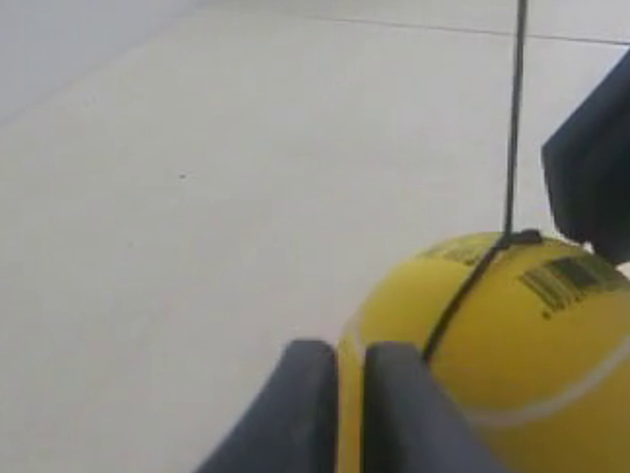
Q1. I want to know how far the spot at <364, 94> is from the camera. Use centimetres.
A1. 68.5 cm

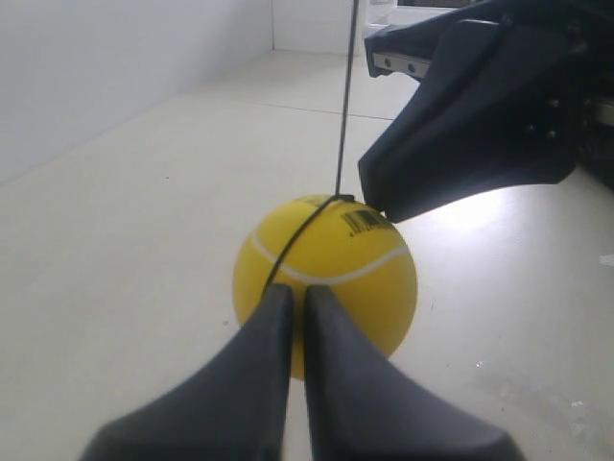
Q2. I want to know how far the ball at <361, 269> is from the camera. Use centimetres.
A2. 12.8 cm

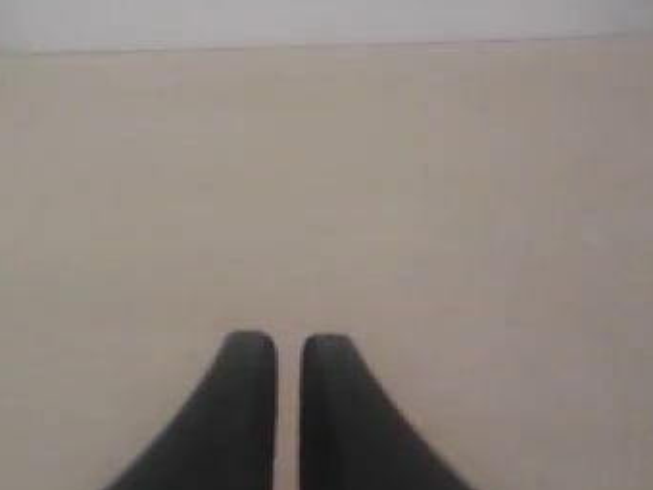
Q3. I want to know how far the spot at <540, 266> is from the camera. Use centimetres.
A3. 42.9 cm

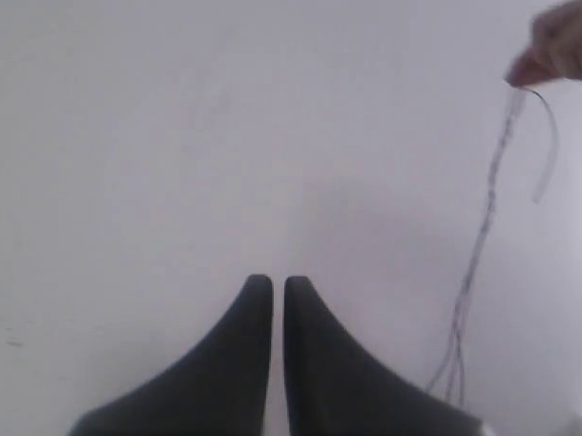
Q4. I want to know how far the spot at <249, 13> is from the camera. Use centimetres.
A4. 35.8 cm

